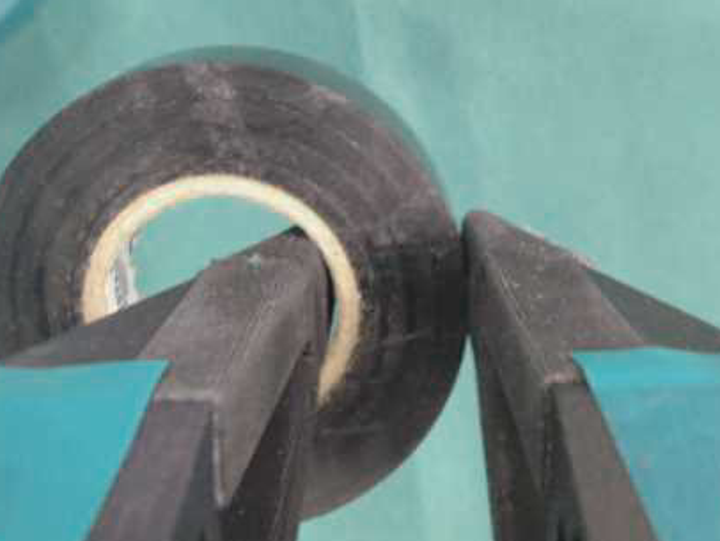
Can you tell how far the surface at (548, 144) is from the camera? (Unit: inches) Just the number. 10
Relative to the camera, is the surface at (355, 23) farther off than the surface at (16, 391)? Yes
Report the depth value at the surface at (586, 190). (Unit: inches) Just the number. 10
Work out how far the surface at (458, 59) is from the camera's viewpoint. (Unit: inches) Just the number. 10
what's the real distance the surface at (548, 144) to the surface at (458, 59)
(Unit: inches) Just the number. 1
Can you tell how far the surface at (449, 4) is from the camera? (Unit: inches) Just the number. 10
